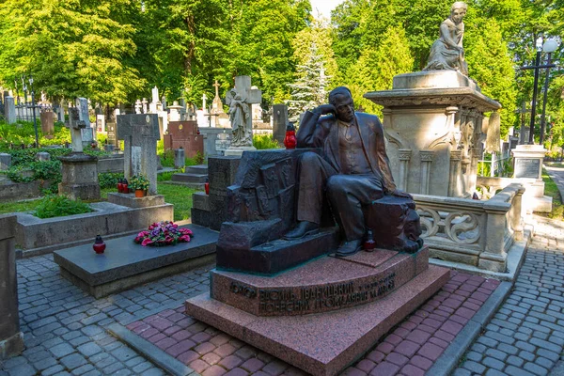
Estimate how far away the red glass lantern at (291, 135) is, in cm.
496.1
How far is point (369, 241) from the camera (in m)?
4.789
